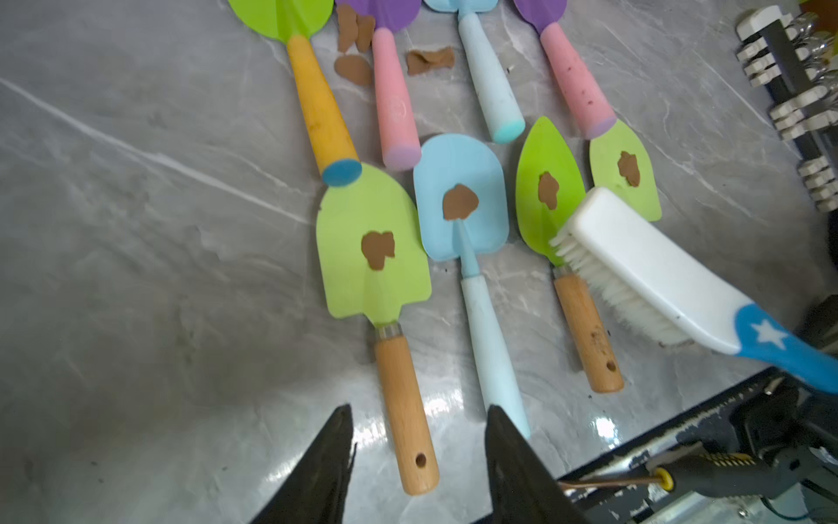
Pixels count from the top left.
Question: If the image is rotated 180 degrees, which side of the pointed green trowel seen at (535, 149) does the light-green trowel seen at (354, 280) end up on: right or left?
Answer: Right

Question: After a horizontal flip of this photo, the light-green trowel seen at (354, 280) would be on which side of the gripper: right or left?
Answer: Right

Question: After turning the picture upside down, would the light-green trowel seen at (354, 280) end up nearer the bottom edge than the pointed green trowel seen at (535, 149)?
Answer: No

